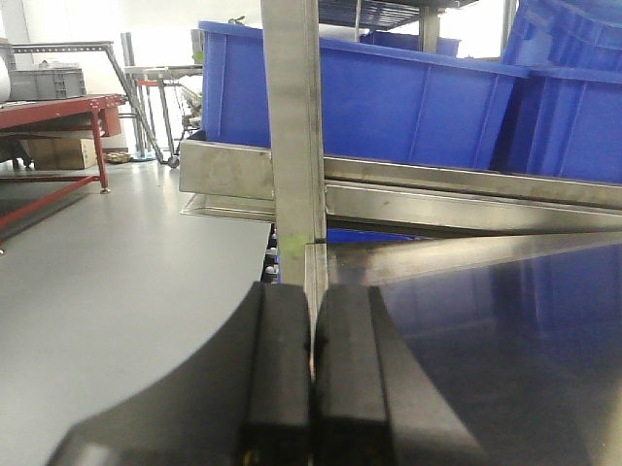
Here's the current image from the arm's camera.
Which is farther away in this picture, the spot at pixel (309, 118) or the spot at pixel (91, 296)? the spot at pixel (91, 296)
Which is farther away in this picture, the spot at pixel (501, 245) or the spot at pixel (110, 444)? the spot at pixel (501, 245)
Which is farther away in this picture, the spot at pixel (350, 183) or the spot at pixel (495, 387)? the spot at pixel (350, 183)
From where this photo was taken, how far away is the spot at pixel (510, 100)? 730mm
